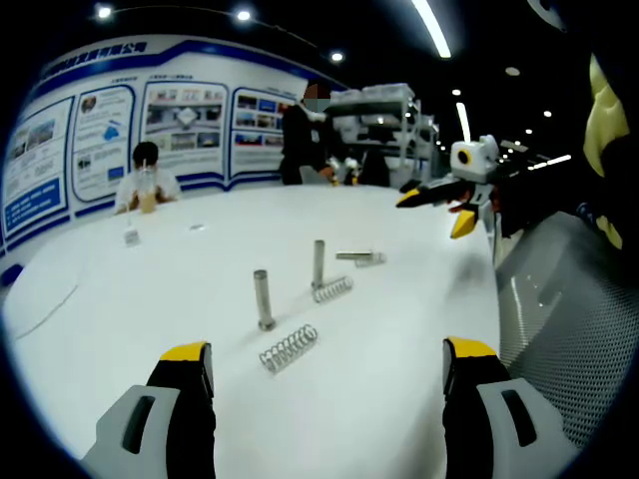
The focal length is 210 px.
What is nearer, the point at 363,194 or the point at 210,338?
the point at 210,338

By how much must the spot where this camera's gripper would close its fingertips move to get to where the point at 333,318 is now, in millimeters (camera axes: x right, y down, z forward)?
(6, 15, 87)

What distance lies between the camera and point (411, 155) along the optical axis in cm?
211.7

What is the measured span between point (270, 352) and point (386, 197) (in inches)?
41.46

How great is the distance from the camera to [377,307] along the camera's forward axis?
0.221 metres

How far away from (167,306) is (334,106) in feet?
9.794

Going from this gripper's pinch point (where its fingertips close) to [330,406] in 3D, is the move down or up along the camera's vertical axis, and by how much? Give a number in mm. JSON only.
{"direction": "down", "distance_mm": 51}

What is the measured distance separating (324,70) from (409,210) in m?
3.083

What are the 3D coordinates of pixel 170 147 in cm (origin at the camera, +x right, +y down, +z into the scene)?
(-146.3, -93.3, 145.7)

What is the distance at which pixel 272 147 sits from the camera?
7.679 ft

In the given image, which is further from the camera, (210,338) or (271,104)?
(271,104)

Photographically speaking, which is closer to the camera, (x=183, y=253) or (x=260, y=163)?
(x=183, y=253)

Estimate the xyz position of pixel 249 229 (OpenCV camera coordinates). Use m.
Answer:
(-0.170, -0.037, 0.459)

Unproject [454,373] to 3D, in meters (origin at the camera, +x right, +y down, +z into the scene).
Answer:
(0.056, 0.055, 0.065)

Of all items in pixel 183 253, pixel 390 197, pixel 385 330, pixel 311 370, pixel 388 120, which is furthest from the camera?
pixel 388 120

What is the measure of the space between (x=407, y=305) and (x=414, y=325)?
0.034 metres

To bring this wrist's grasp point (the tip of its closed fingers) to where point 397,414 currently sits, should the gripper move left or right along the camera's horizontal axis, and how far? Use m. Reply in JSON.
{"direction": "right", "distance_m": 0.047}

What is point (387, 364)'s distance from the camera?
14.8 cm

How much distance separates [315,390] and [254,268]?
200 millimetres

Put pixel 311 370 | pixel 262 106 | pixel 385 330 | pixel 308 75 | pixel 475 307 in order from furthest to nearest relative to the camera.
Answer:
pixel 308 75, pixel 262 106, pixel 475 307, pixel 385 330, pixel 311 370

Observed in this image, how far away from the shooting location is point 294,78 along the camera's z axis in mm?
2161

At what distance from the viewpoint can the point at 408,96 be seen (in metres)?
1.867

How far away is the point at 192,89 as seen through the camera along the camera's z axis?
1.355m

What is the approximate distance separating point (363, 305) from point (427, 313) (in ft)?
0.247

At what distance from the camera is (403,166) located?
2062 millimetres

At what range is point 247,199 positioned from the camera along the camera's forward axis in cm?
83.1

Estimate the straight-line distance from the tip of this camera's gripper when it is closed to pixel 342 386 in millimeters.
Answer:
48
